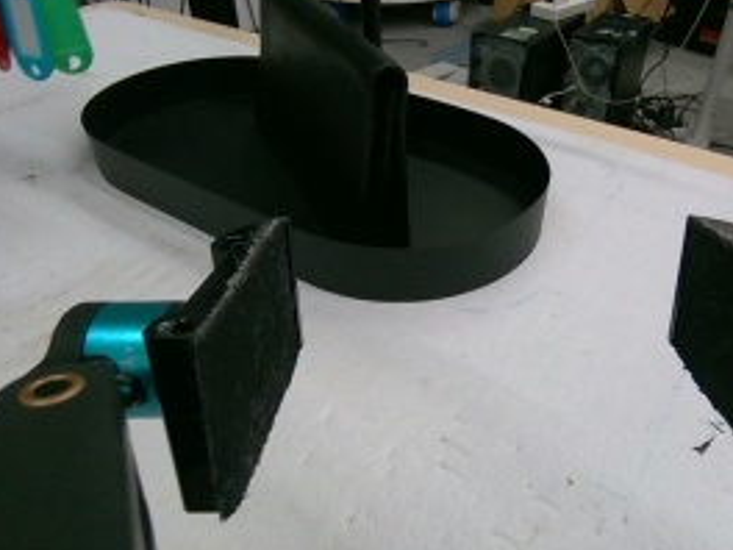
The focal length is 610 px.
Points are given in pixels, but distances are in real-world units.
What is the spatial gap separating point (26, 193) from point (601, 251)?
0.320 metres

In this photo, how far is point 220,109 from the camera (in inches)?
17.79

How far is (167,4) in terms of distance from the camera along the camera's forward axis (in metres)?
1.324

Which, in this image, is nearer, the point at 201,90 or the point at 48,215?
the point at 48,215

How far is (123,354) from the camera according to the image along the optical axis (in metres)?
0.085

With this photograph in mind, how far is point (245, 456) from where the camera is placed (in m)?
0.088

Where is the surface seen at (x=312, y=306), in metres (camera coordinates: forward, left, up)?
(0.274, 0.023, -0.014)

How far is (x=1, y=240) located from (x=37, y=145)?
112 mm

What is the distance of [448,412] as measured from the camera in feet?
0.727

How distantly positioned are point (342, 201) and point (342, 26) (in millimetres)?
80

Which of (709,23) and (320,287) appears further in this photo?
(709,23)

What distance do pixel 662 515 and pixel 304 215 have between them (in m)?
0.228

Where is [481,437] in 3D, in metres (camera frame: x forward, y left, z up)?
(0.211, -0.042, -0.058)

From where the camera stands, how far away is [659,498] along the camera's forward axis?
0.187 m

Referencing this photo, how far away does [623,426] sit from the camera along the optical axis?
0.691ft

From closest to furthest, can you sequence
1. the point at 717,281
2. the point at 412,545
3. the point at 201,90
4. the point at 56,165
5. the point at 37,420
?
the point at 37,420, the point at 717,281, the point at 412,545, the point at 56,165, the point at 201,90

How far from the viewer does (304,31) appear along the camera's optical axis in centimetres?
31.1
